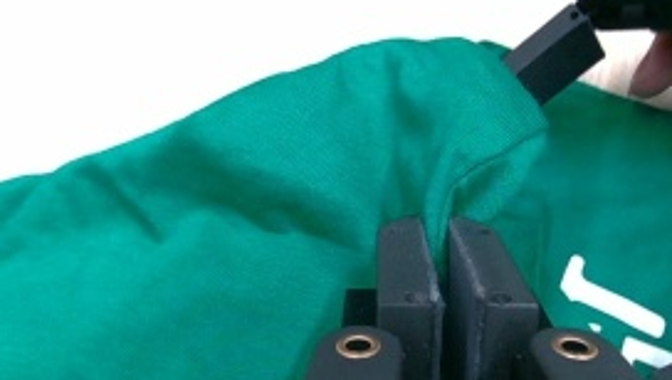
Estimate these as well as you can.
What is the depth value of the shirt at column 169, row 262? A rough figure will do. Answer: 12 cm
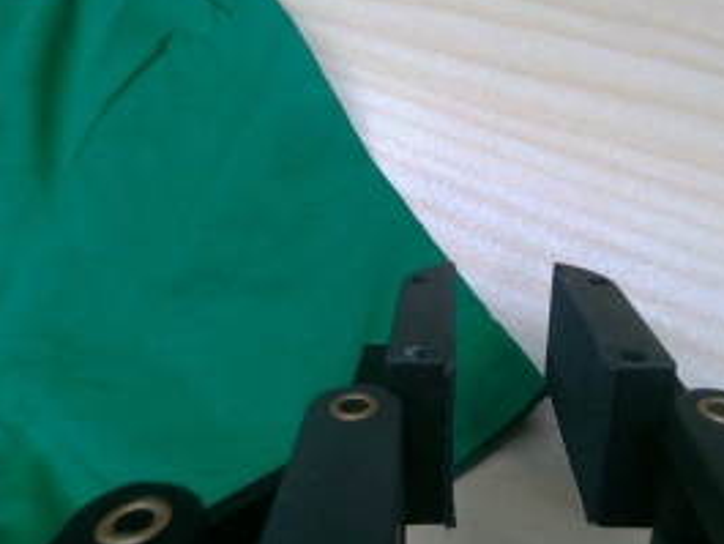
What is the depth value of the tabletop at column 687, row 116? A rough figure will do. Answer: 13 cm
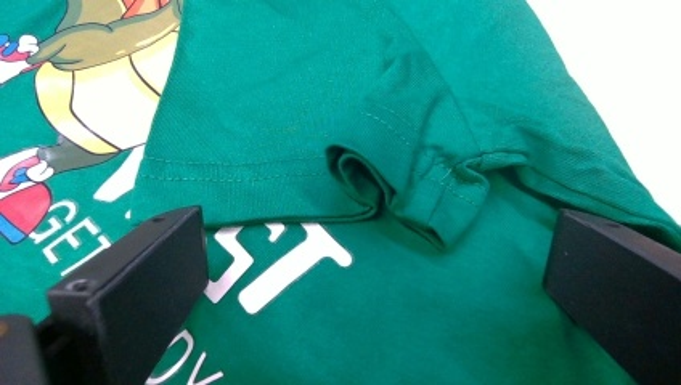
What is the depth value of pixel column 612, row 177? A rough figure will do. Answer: 9 cm
